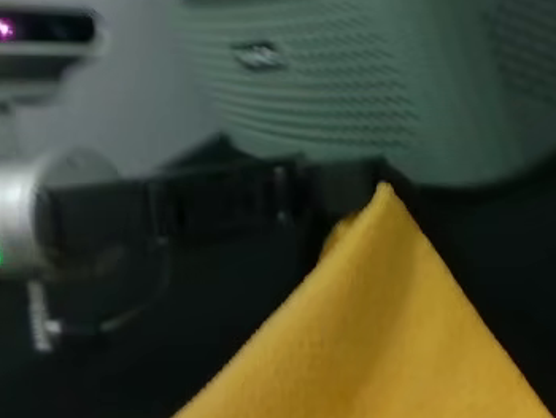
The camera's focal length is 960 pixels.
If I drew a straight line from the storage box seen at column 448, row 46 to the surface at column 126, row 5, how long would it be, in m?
roughly 0.383 m

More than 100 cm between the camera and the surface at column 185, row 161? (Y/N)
N

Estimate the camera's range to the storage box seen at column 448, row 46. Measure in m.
Roughly 0.498 m.

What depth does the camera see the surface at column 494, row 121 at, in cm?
Looks like 51.9 cm.

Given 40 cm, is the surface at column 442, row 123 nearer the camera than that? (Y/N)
N

